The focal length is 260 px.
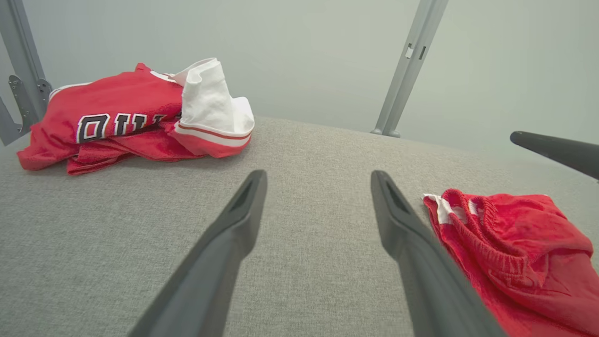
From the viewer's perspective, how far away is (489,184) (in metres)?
0.383

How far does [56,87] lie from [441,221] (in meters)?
0.996

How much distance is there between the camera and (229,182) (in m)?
0.294

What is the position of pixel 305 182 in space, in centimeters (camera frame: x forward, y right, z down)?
(31.3, 0.8, 1.6)

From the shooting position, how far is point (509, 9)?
0.619 m

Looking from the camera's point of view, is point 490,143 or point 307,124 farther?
point 490,143

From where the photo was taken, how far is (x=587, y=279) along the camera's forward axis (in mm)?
203

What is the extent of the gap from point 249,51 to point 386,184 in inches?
26.85

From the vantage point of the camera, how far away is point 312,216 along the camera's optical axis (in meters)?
0.271

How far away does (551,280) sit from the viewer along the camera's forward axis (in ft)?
0.681

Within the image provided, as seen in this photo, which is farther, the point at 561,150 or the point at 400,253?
the point at 561,150

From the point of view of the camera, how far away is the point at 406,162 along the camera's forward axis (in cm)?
39.6

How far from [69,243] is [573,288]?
42.3 cm

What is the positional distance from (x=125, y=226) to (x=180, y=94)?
5.61 inches

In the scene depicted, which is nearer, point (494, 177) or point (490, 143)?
point (494, 177)

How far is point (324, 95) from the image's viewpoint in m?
0.746

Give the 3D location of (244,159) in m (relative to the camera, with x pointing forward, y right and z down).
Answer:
(0.330, -0.069, -0.011)
